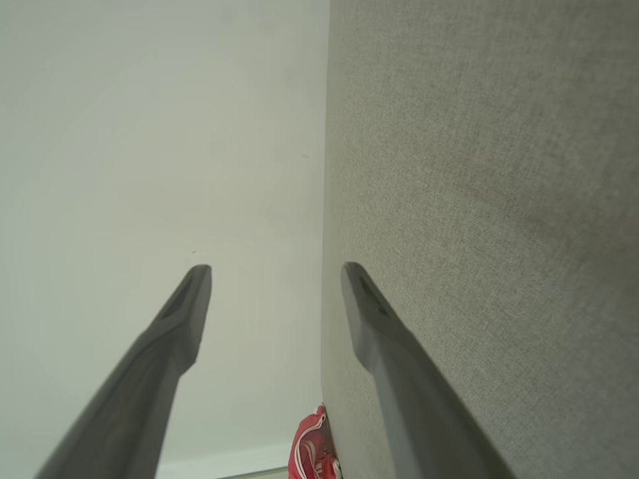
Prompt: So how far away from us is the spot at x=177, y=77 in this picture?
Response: Roughly 20.6 in.

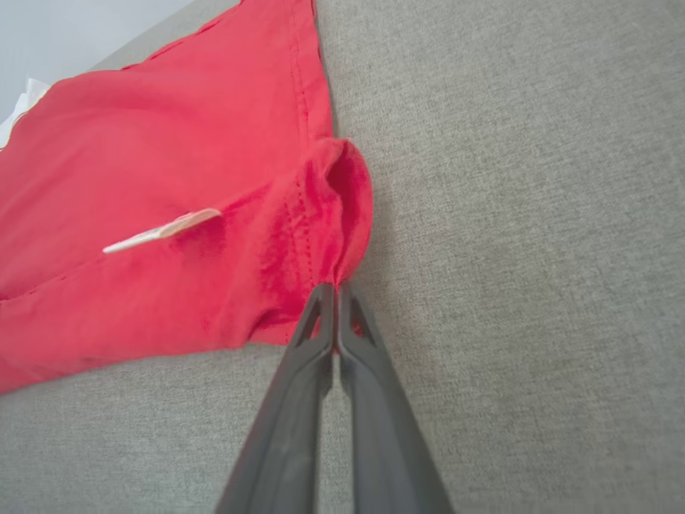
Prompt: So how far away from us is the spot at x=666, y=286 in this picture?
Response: Roughly 3.7 in.

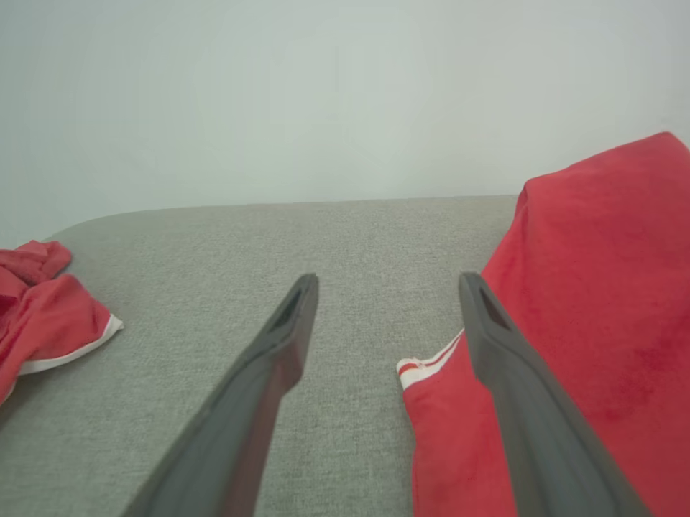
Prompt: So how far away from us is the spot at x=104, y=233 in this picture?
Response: Roughly 16.5 in.

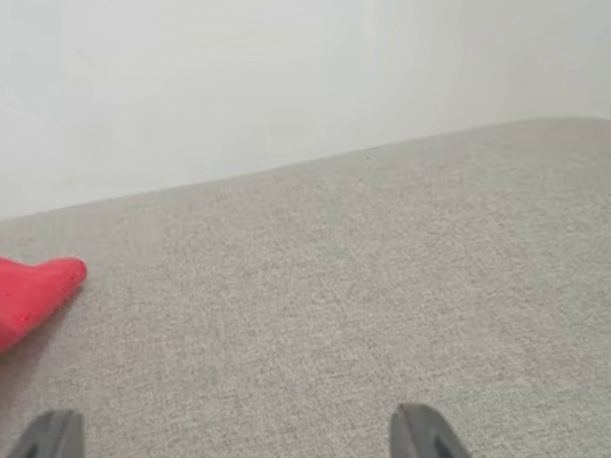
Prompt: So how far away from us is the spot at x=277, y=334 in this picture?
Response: Roughly 10.9 in.

